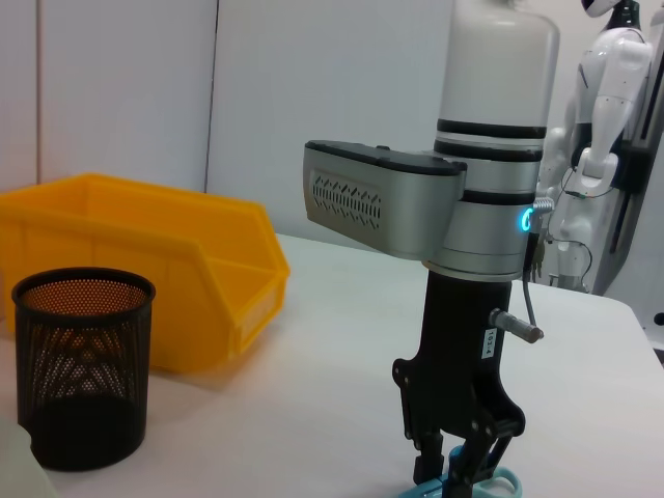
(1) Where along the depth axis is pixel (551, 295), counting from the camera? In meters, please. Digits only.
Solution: 0.813
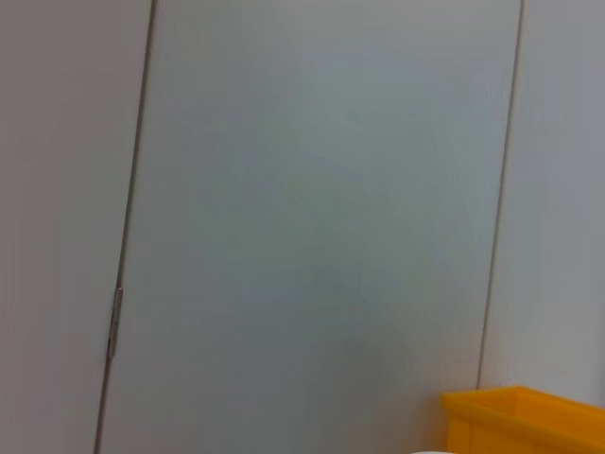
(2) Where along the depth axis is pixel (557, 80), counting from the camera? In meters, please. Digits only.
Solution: 0.676
